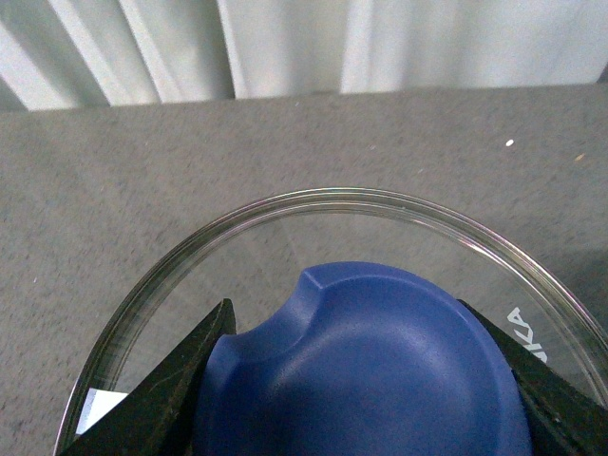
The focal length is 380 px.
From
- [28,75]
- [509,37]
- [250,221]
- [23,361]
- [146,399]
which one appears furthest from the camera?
[28,75]

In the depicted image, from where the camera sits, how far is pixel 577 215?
0.296m

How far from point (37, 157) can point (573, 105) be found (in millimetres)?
586

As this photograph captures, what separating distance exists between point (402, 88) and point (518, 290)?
0.354 metres

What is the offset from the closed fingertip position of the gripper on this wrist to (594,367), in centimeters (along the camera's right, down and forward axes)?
(8.0, 1.9, 1.3)

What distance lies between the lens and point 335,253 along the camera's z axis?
0.920 feet

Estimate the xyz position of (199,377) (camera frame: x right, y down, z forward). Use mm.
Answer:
(-20, 28, 75)

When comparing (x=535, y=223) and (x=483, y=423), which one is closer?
(x=483, y=423)

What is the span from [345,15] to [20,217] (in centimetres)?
38.2

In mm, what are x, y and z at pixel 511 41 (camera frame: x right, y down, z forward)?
(209, -194, 377)

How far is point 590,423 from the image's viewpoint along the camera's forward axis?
6.1cm

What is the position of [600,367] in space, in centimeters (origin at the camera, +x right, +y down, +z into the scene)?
(9.0, 4.0, 11.4)

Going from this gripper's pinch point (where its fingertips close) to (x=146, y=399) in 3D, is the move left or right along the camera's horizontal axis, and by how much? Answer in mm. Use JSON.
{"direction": "left", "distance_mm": 36}

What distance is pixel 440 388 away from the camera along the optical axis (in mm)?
76

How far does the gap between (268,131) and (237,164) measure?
58mm

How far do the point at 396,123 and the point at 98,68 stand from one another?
33.0 cm

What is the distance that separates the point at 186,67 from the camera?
0.407 metres

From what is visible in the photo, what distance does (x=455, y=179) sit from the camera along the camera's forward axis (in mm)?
335

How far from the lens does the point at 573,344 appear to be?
0.120m

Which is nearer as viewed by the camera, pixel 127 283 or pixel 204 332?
pixel 204 332

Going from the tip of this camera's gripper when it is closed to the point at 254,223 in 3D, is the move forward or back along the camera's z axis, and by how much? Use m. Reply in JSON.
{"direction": "forward", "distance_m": 0.049}

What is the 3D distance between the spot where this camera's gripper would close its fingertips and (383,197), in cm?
6.5

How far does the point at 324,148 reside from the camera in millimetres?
382

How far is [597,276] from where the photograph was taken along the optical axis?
10.29 inches

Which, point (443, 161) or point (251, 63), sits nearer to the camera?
point (443, 161)

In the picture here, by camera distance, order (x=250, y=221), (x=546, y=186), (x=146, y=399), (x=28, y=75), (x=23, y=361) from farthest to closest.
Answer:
(x=28, y=75) → (x=546, y=186) → (x=23, y=361) → (x=250, y=221) → (x=146, y=399)
